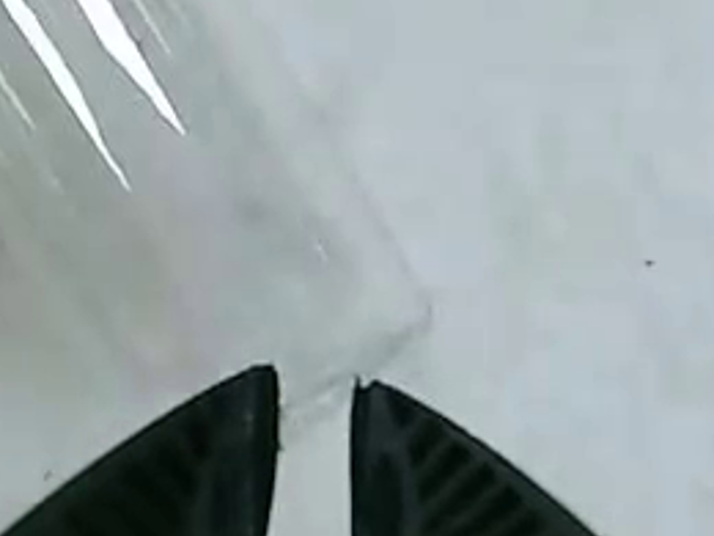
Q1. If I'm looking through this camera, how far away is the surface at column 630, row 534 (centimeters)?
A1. 18.9

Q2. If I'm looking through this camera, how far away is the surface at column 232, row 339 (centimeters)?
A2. 19.0

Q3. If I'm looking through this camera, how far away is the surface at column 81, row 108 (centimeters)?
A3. 18.7

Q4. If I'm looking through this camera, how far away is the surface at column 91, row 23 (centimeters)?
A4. 18.5

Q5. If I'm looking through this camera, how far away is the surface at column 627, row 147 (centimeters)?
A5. 18.2

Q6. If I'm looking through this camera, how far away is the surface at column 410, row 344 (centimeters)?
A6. 18.8

